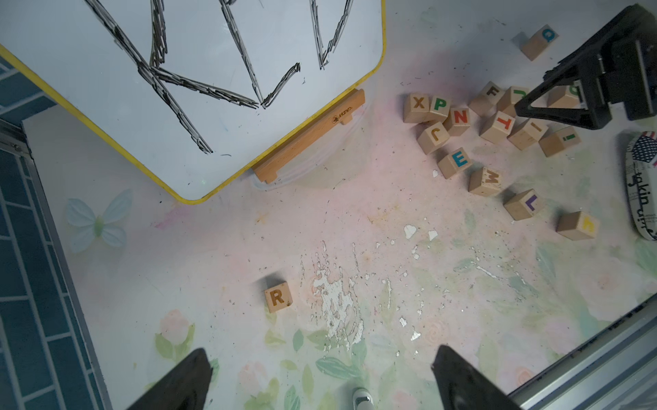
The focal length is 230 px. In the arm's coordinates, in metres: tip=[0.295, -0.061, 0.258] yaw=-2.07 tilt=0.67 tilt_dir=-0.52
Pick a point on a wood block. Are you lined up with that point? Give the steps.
Wood block: pixel (578, 227)
Where the gripper would land if it went straight down: (319, 292)
Error right in the image ≈ 0.376 m
Error up in the image ≈ 0.085 m
Image right, in the arm's axes = (cos(yaw), sin(yaw)) = (cos(-2.07), sin(-2.07)) = (-0.479, -0.878)
Image up, in the arm's axes = (-sin(yaw), cos(yaw)) = (0.878, -0.479)
Move = error right * image right + error up * image up = 0.376 * (-0.479, -0.878) + 0.085 * (0.878, -0.479) = (-0.105, -0.371) m
Target = tip + move = (0.295, -0.061) + (-0.105, -0.371) = (0.190, -0.432) m
Distance to move = sqrt((-0.105)^2 + (-0.371)^2) = 0.386 m
Lined up (within 0.02 m)? 0.386 >= 0.02, so no
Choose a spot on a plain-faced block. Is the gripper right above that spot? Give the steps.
Plain-faced block: pixel (525, 204)
Where the gripper would land if it went straight down: (319, 292)
Error right in the image ≈ 0.302 m
Error up in the image ≈ 0.117 m
Image right, in the arm's axes = (cos(yaw), sin(yaw)) = (cos(-2.07), sin(-2.07)) = (-0.479, -0.878)
Image up, in the arm's axes = (-sin(yaw), cos(yaw)) = (0.878, -0.479)
Move = error right * image right + error up * image up = 0.302 * (-0.479, -0.878) + 0.117 * (0.878, -0.479) = (-0.042, -0.321) m
Target = tip + move = (0.295, -0.061) + (-0.042, -0.321) = (0.253, -0.382) m
Distance to move = sqrt((-0.042)^2 + (-0.321)^2) = 0.324 m
Lined up (within 0.02 m)? 0.324 >= 0.02, so no
